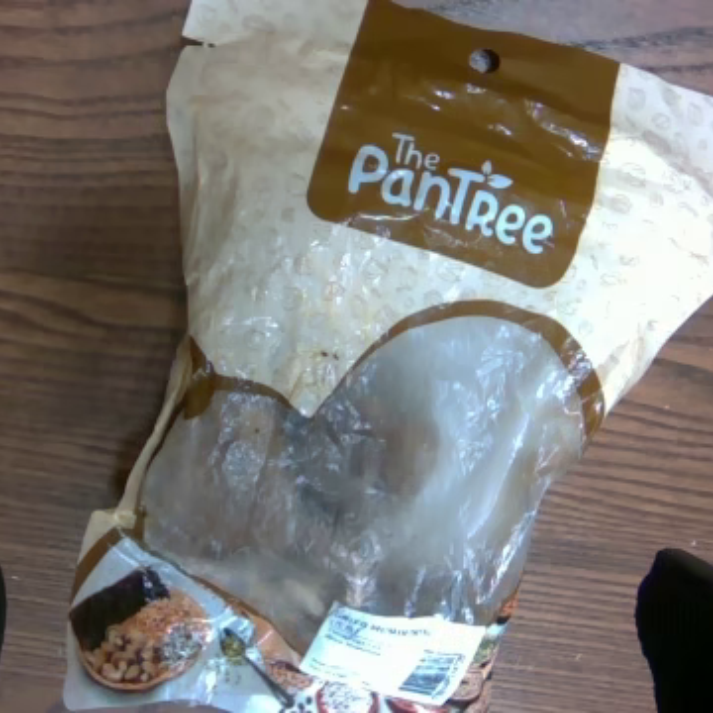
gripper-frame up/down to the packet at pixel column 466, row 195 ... 38 mm up
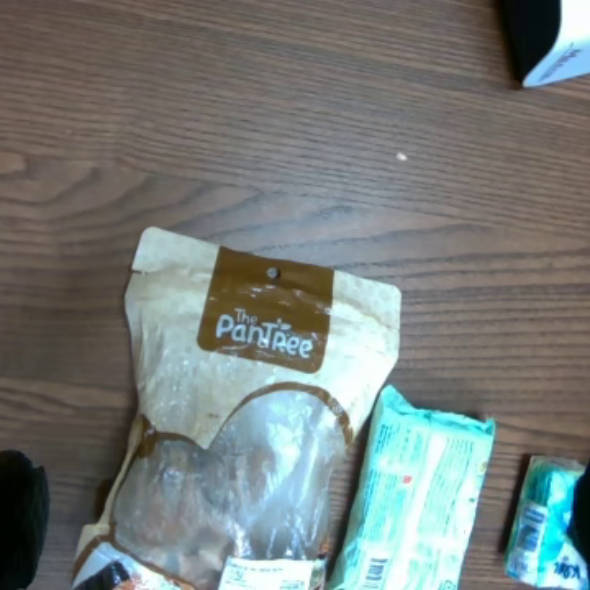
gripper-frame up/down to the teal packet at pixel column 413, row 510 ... 175 mm down
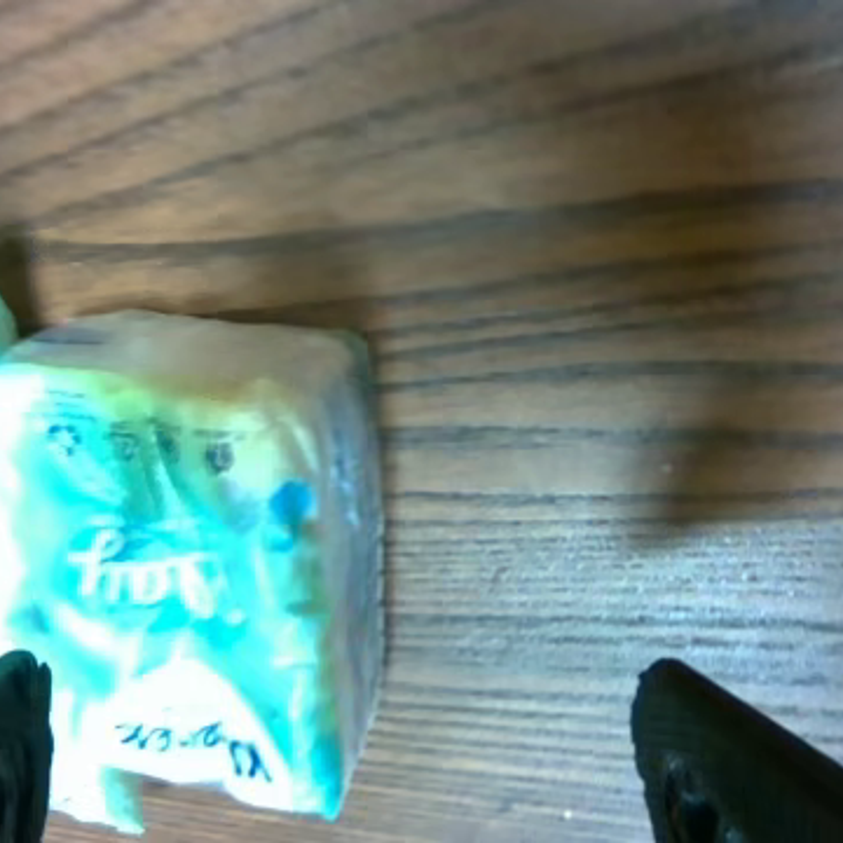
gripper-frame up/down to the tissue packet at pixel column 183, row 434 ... 31 mm up
